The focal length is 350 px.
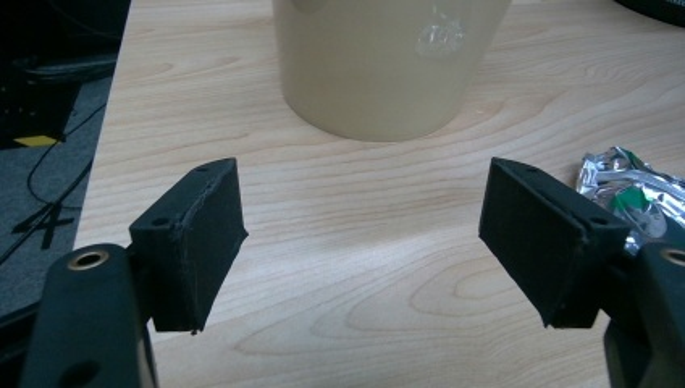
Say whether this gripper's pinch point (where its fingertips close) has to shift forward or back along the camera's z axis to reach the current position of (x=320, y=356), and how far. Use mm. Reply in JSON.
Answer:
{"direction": "forward", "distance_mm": 31}

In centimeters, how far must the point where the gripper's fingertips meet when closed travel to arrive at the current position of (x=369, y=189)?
9.0

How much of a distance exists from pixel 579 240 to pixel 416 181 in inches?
5.30

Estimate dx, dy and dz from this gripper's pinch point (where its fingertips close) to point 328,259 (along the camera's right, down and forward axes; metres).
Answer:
(-0.011, 0.036, 0.060)

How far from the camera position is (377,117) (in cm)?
21.0

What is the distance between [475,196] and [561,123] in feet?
0.35

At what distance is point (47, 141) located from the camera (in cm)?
109.4

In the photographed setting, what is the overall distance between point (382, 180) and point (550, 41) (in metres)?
0.26

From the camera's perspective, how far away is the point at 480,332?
14.9cm

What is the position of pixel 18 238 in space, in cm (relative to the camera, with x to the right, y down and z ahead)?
(-81.5, 11.1, 87.6)

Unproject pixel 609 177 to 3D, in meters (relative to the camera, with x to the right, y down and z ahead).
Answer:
(0.144, -0.009, 0.187)

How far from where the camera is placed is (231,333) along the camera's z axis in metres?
0.14

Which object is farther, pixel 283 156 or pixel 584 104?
pixel 584 104

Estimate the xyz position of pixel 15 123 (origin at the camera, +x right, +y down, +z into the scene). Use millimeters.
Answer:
(-1047, -226, 1114)

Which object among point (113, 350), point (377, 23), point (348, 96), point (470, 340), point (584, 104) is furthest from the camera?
point (584, 104)

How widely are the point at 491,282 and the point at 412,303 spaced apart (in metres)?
0.04

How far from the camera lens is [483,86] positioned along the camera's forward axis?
10.75 inches

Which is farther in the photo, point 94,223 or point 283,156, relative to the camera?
point 283,156

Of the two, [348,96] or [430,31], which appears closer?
[430,31]

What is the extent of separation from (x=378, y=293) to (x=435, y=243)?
0.04 metres

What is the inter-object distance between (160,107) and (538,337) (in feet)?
0.83

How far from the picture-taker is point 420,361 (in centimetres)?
14.0

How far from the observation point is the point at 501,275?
16.7 cm

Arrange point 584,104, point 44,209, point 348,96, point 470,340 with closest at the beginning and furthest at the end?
point 470,340 < point 348,96 < point 584,104 < point 44,209

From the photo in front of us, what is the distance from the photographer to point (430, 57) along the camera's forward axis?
0.19 metres

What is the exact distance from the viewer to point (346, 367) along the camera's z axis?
137 mm

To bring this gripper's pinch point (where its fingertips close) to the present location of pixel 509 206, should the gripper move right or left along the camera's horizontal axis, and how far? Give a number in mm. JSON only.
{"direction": "right", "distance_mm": 40}
